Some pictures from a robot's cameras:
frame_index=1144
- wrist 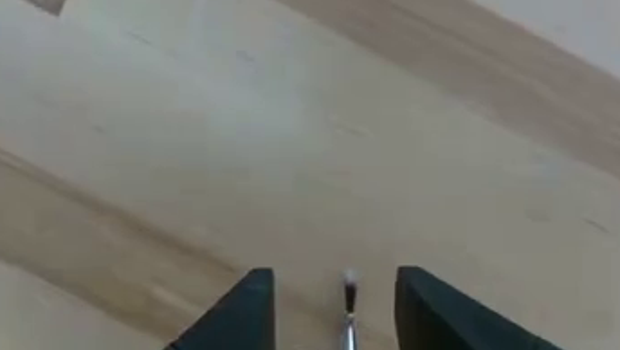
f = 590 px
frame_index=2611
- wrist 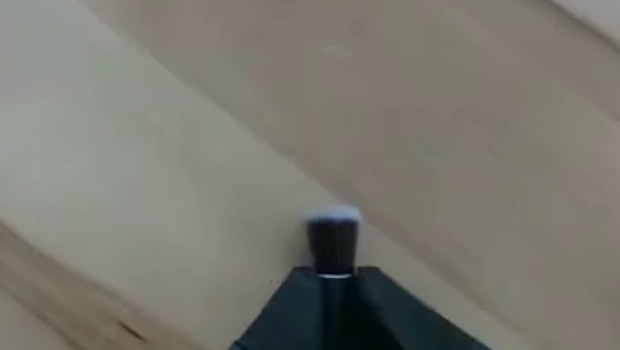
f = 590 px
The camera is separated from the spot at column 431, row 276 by 10 centimeters.
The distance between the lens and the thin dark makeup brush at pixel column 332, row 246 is 10 centimeters.
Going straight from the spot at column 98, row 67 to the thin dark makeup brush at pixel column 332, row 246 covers 6 centimeters.
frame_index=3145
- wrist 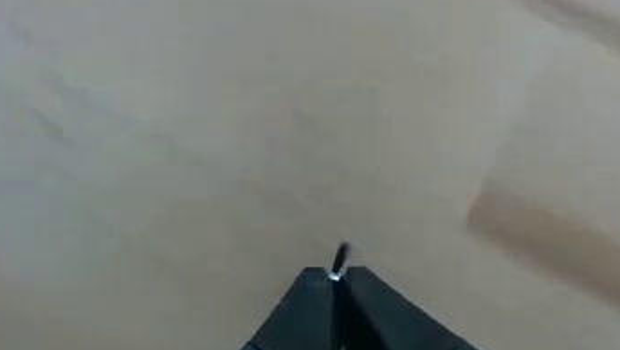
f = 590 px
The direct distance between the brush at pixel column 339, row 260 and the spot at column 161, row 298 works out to 4 centimeters.
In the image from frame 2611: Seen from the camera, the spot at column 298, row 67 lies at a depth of 11 centimeters.
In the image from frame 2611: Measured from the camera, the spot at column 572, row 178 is 11 centimeters away.
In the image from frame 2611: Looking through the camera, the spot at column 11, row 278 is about 11 centimeters away.
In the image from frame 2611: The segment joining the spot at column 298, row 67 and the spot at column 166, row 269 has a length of 4 centimeters.
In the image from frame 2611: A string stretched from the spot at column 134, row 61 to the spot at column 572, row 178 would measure 8 centimeters.
